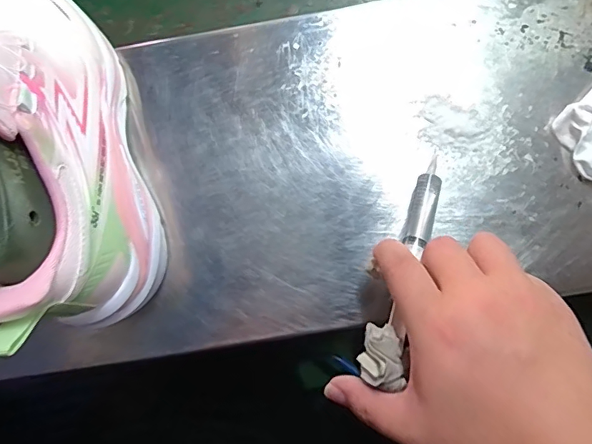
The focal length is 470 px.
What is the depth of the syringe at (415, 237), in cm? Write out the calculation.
Endpoints: (433, 155), (393, 391)
Physical size ≈ 14.5 cm
Size in pixels = √((433 - 393)² + (391 - 155)²) = 239 px
Distance from the camera = focal length × physical size / size in pixels = 470 × 14.5 / 239 = 28.5 cm
